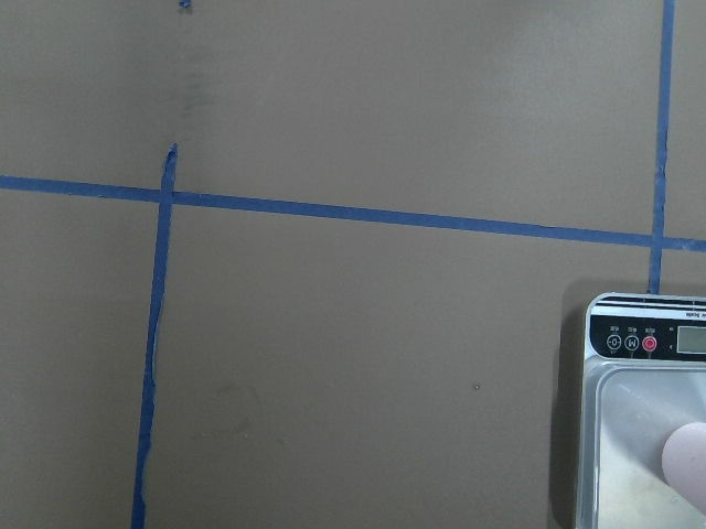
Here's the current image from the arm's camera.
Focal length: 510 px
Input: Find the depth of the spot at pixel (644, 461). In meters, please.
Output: Approx. 0.392 m
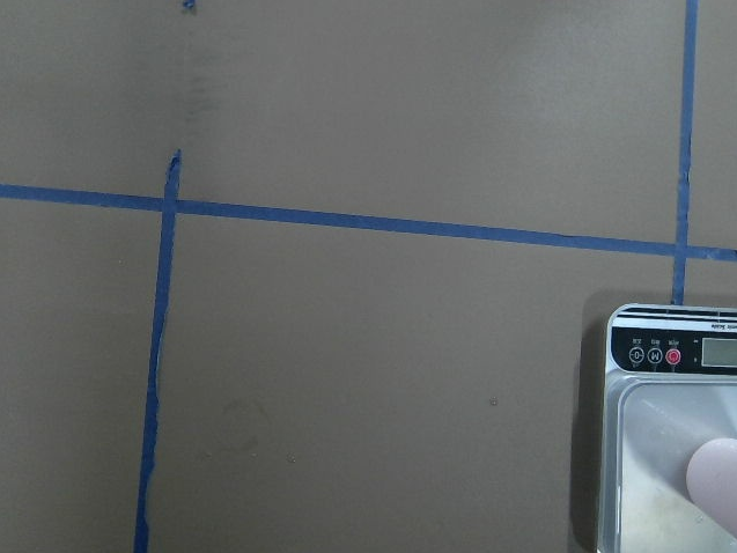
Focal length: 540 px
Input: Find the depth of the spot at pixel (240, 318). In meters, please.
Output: Approx. 0.404 m
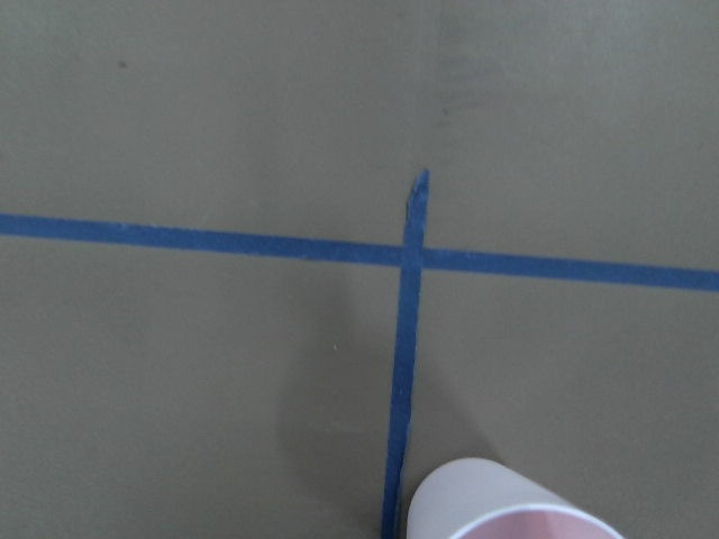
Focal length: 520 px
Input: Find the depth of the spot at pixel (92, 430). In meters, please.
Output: Approx. 0.236 m
